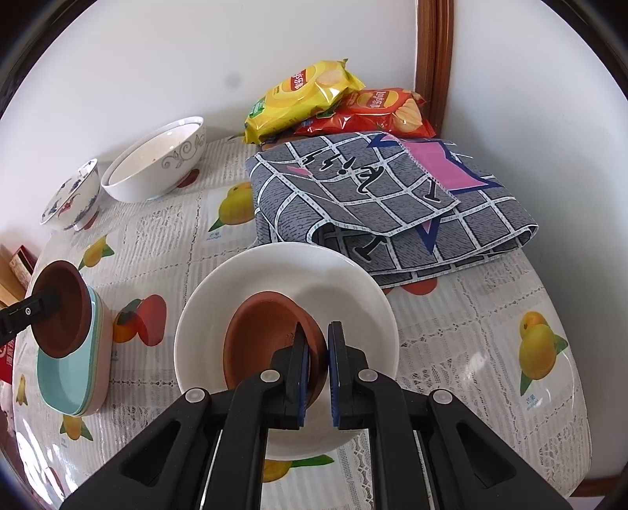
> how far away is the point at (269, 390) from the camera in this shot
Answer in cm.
About 7.1 centimetres.
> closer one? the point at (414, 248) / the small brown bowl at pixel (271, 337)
The small brown bowl at pixel (271, 337).
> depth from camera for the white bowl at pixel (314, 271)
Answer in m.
About 0.146 metres.
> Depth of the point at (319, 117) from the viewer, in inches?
About 12.0 inches.
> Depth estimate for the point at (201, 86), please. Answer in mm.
About 310 millimetres.
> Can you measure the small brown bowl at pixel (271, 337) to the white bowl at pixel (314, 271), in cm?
About 4.7 centimetres.
